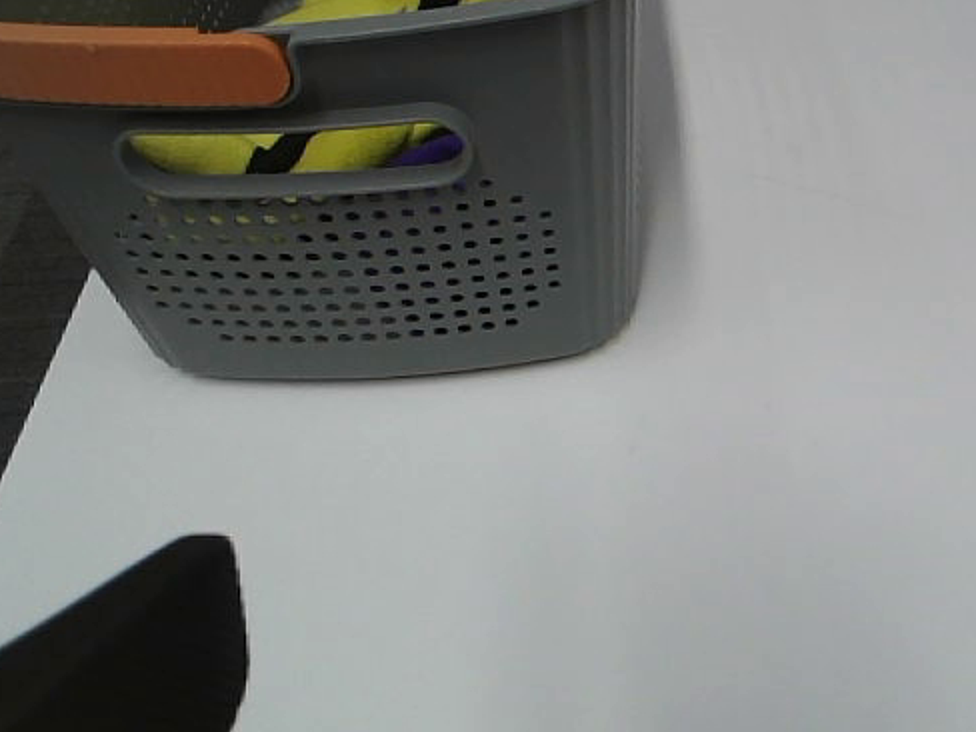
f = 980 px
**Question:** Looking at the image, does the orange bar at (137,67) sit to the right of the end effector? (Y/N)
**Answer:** N

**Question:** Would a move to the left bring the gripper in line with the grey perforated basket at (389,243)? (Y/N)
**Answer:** Y

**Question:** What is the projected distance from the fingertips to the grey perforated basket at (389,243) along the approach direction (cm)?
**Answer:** 25.5

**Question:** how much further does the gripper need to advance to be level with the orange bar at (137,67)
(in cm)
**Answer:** 20.2

